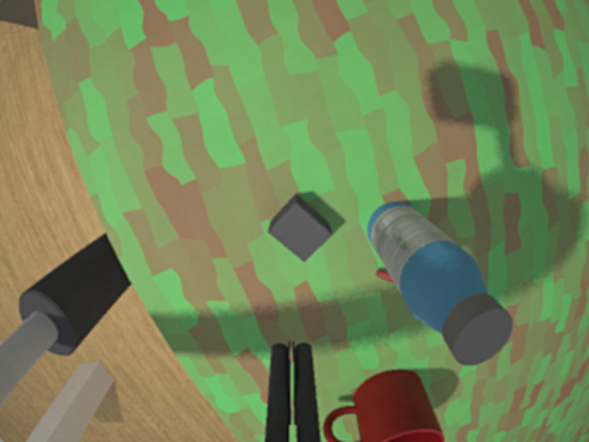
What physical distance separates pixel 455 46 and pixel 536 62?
0.089 m

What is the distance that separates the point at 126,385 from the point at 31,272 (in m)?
0.797

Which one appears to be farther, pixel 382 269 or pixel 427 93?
pixel 382 269

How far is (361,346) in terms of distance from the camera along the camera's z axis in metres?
0.279

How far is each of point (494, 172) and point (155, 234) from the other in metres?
0.290

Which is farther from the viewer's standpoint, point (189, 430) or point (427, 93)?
point (189, 430)

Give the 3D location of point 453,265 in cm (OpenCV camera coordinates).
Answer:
(7.5, 2.0, 13.4)

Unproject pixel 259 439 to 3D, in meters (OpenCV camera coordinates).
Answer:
(-0.043, 0.278, 0.329)

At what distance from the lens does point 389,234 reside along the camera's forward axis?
194 millimetres

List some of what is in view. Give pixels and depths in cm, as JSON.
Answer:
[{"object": "mug", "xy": [389, 417], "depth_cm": 23.4}, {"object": "bottle", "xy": [440, 283], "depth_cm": 13.1}, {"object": "block", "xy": [300, 228], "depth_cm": 21.4}]

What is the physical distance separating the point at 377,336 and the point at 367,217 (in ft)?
0.389

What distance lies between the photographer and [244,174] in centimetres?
22.9

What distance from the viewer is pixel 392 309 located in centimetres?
26.6

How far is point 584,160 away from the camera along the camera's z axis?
22.0 centimetres

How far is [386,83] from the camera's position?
0.208 meters

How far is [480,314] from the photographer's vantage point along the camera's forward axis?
10.3cm

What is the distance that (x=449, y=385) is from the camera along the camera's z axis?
11.87 inches

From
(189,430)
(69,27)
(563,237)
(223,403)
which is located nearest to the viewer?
(69,27)
